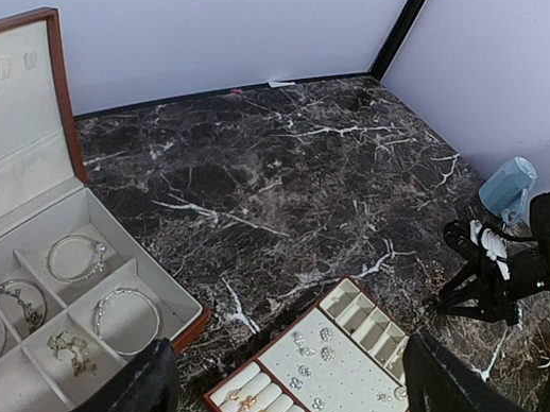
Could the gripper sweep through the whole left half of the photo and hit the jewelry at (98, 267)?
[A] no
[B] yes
B
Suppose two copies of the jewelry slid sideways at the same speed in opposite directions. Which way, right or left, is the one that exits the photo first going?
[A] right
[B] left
B
